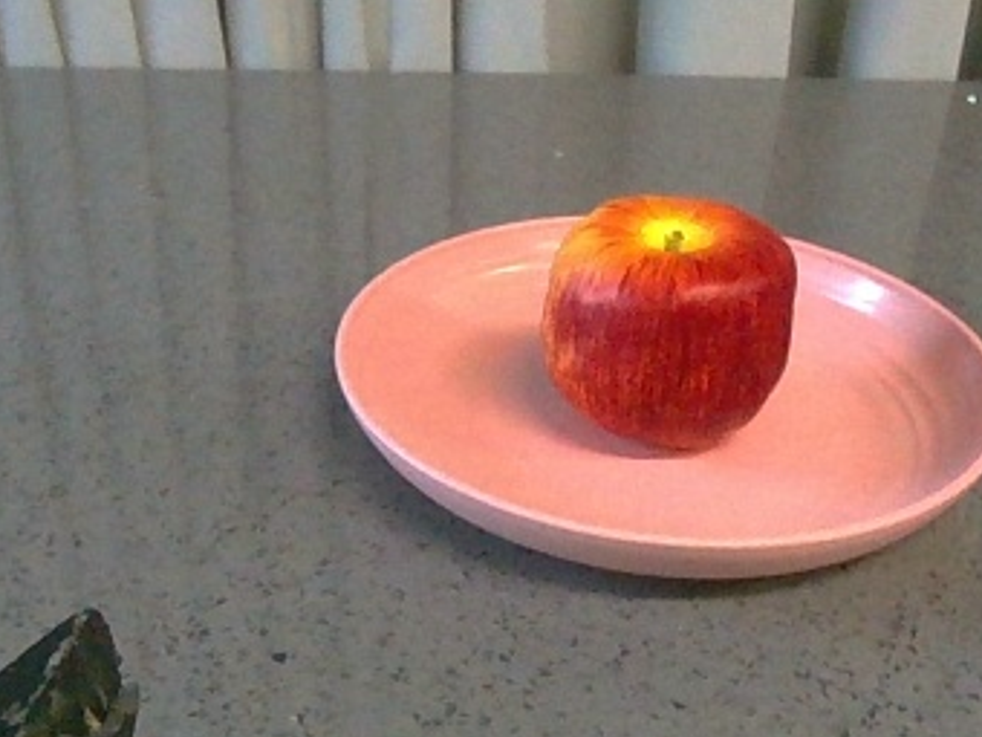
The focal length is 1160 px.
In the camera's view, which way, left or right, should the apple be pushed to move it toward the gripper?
left
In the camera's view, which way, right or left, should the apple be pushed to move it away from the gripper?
right
